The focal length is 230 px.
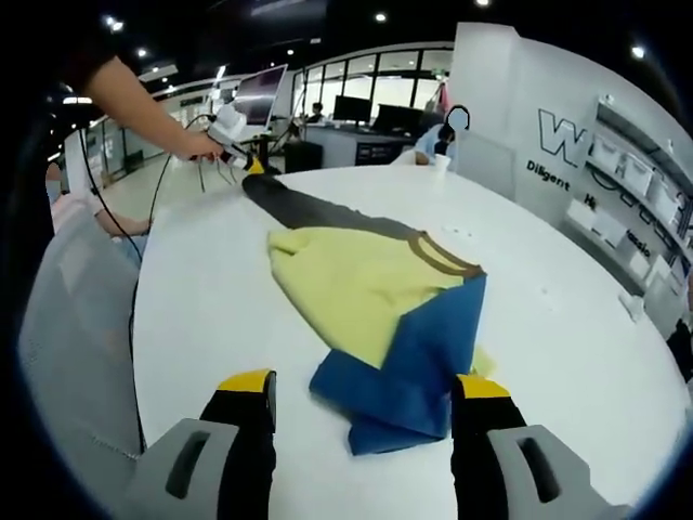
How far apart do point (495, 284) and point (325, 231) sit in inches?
11.50

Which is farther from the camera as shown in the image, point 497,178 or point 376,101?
point 376,101

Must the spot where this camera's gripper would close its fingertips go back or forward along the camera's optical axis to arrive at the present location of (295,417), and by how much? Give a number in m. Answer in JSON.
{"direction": "forward", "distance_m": 0.029}

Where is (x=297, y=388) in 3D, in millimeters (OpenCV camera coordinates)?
(-55, 104, 179)

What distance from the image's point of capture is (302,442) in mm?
141

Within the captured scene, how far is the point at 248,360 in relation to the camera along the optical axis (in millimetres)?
191

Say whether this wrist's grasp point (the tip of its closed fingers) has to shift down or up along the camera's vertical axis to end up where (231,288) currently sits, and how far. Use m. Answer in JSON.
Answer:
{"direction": "up", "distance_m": 0.032}

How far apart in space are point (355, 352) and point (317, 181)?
51.5cm

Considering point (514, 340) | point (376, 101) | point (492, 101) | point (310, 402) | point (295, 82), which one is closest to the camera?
point (310, 402)

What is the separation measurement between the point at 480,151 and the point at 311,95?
5836 millimetres

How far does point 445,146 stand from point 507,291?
184.5cm

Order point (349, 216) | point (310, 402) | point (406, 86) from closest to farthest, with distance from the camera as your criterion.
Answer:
point (310, 402) → point (349, 216) → point (406, 86)

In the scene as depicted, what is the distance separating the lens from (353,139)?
6.393 feet

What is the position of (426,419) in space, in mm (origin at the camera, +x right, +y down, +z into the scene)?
(50, 113, 142)

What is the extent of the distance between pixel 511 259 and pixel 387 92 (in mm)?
4310

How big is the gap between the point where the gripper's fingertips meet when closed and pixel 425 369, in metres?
0.08

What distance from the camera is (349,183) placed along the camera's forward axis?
599mm

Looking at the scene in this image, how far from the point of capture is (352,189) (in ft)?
1.87

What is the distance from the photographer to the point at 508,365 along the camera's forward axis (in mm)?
212

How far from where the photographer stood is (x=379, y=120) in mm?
2396

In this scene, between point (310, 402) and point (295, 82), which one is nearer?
point (310, 402)

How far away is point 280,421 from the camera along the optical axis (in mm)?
151

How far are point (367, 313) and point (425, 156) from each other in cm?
187.4

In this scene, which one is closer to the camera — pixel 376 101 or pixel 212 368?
pixel 212 368

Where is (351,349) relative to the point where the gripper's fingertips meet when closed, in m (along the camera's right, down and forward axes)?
(-0.019, 0.020, 0.084)

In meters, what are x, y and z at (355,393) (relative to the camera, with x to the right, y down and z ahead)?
(-0.003, 0.096, 0.161)

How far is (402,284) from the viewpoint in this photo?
29.1cm
